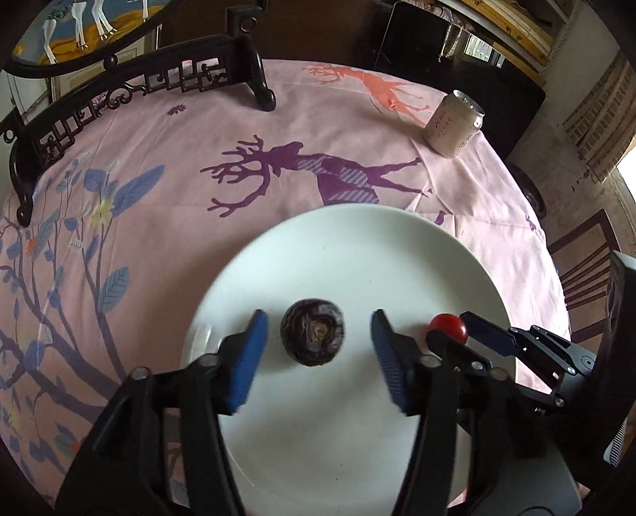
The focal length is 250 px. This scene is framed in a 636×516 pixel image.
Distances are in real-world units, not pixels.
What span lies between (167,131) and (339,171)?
207 millimetres

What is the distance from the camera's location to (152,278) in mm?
152

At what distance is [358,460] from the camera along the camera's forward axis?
4.84 inches

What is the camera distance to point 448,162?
0.961 ft

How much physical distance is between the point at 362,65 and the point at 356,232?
94.4cm

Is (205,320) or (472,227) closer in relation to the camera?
(205,320)

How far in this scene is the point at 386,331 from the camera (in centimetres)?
9.8

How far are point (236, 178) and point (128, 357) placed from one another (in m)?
0.174

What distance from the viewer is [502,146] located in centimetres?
98.6

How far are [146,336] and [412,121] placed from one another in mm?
418

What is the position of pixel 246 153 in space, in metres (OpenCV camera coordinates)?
(-0.071, -0.098, 0.221)

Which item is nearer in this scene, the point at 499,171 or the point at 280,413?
the point at 280,413

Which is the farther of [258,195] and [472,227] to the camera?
[472,227]

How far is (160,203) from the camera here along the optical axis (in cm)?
17.8

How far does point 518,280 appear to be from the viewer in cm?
22.5

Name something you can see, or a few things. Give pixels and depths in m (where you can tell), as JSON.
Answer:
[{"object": "dark carved wooden stand", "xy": [131, 87]}, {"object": "dark purple round fruit", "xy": [312, 336], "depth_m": 0.134}, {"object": "big white plate", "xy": [358, 246], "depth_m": 0.183}]

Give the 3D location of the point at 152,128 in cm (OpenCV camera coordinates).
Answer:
(-20.3, -15.2, 22.0)

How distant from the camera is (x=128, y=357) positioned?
12.4 cm
